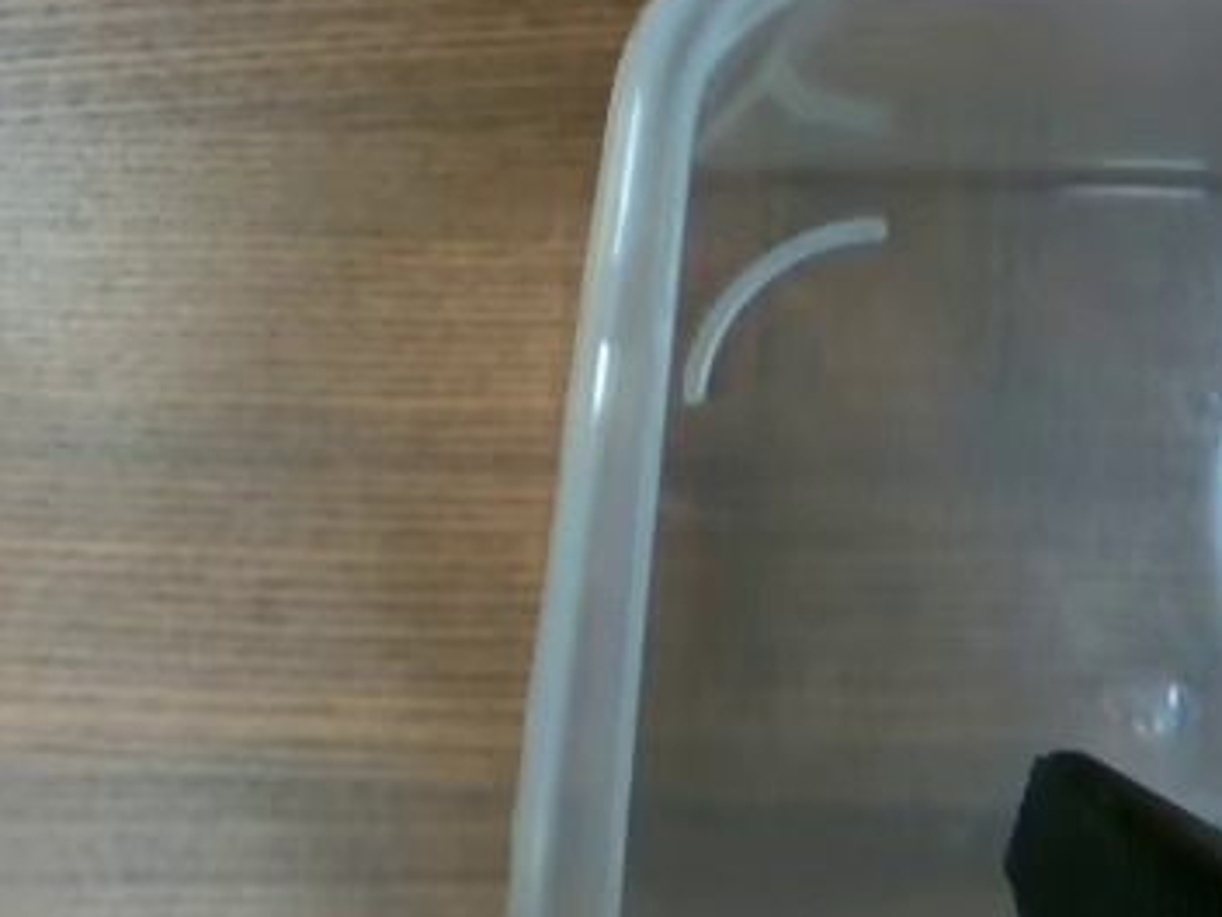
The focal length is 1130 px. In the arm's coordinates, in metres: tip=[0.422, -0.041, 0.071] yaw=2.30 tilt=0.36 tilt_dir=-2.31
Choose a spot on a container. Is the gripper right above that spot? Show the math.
Container: at (1084, 442)
Where the gripper would land: (512, 574)
Error right in the picture ≈ 0.087 m
Error up in the picture ≈ 0.022 m
Picture right, in the arm's axes = (cos(yaw), sin(yaw)) = (cos(2.30), sin(2.30)) = (-0.666, 0.746)
Picture up, in the arm's axes = (-sin(yaw), cos(yaw)) = (-0.746, -0.666)
Move = error right × picture right + error up × picture up = 0.087 × (-0.666, 0.746) + 0.022 × (-0.746, -0.666) = (-0.074, 0.050) m
Target = tip + move = (0.422, -0.041) + (-0.074, 0.050) = (0.348, 0.009) m
Length of the move = √((-0.074)² + 0.050²) = 0.089 m
Lined up (within 0.02 m)? 0.089 ≥ 0.02, so no
